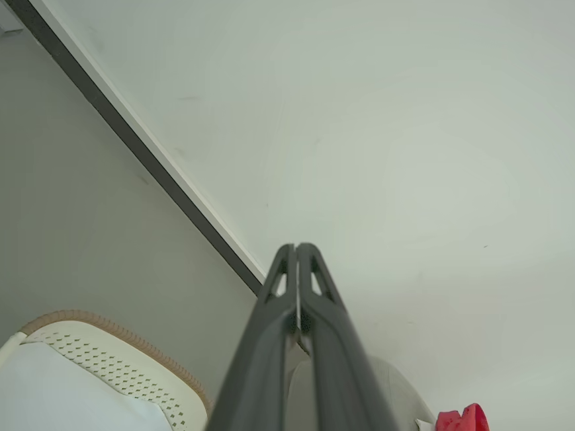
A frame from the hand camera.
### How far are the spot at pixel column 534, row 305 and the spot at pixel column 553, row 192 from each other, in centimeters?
33.1 cm.

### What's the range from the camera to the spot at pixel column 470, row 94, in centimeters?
57.0 cm.

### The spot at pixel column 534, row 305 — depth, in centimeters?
79.2 cm.

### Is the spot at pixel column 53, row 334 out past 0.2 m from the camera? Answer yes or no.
Yes.

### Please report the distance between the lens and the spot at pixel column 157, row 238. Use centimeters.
69.2 cm.

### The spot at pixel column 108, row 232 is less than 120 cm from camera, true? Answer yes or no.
Yes.

